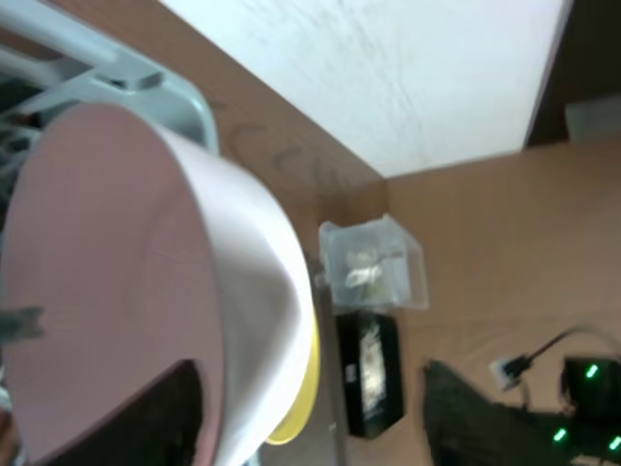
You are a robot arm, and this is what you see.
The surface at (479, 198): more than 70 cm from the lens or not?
yes
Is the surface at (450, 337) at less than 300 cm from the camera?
yes
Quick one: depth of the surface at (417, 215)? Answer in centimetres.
about 114.4 cm
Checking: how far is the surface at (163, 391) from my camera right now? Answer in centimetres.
about 8.0 cm
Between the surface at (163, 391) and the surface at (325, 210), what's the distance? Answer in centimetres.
about 61.7 cm
